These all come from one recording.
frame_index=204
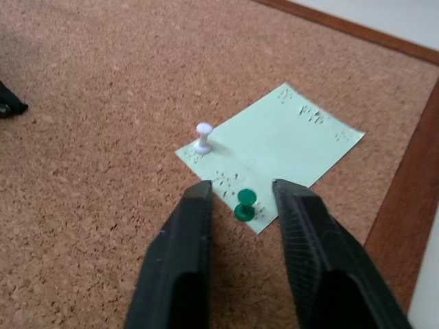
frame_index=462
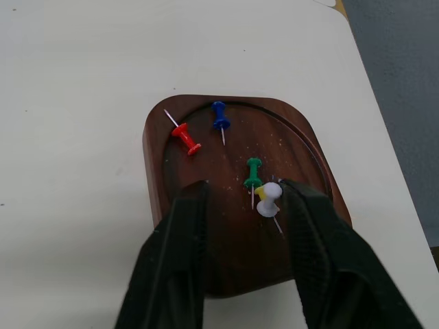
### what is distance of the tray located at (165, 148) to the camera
about 118 mm

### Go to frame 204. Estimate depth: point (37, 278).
about 85 mm

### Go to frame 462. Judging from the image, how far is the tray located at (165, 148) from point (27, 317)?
about 75 mm

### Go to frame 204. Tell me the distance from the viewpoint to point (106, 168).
about 113 mm

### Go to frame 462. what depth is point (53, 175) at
about 109 mm

